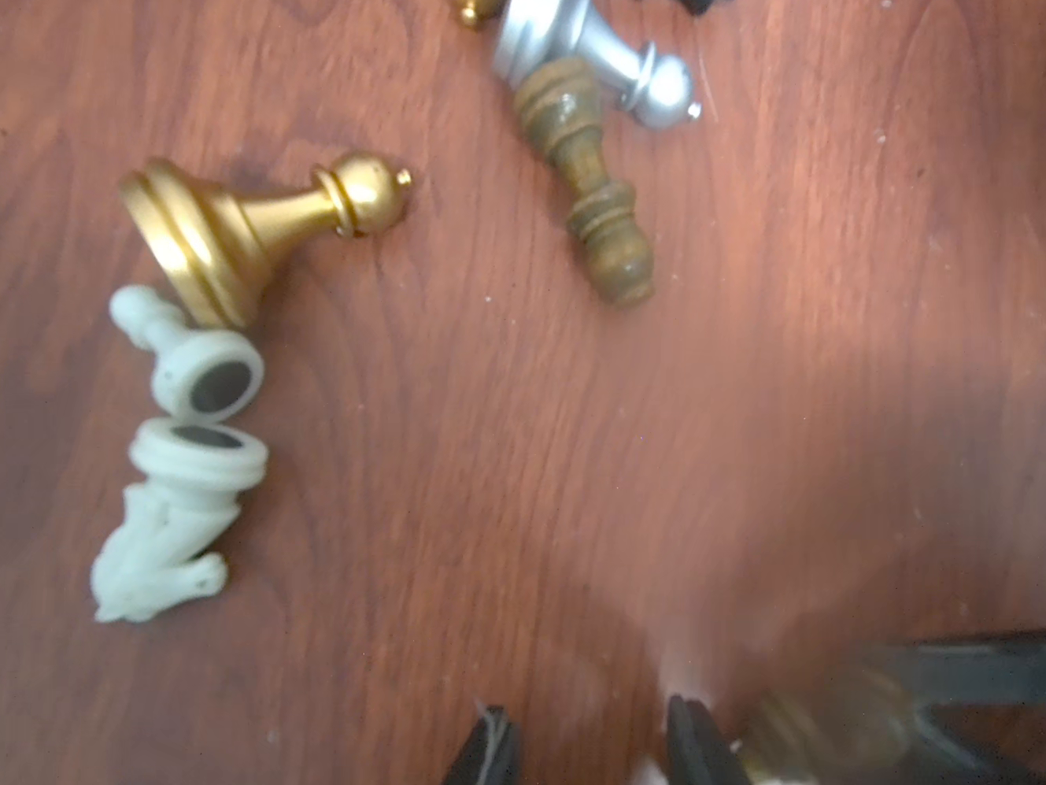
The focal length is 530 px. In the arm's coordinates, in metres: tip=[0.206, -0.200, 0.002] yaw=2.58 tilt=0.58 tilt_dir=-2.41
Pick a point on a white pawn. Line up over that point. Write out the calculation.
White pawn: pixel (208, 369)
Where the gripper would land: (602, 710)
Offset right in the image ≈ -0.060 m
Offset up in the image ≈ 0.054 m
Image right, in the arm's axes = (cos(yaw), sin(yaw)) = (cos(2.58), sin(2.58)) = (-0.846, 0.533)
Image up, in the arm's axes = (-sin(yaw), cos(yaw)) = (-0.533, -0.846)
Move = offset right × image right + offset up × image up = -0.060 × (-0.846, 0.533) + 0.054 × (-0.533, -0.846) = (0.022, -0.078) m
Goal = tip + move = (0.206, -0.200) + (0.022, -0.078) = (0.228, -0.278) m
Distance to move = √(0.022² + (-0.078)²) = 0.081 m
Lined up before the move (within 0.02 m)? 0.081 ≥ 0.02, so no
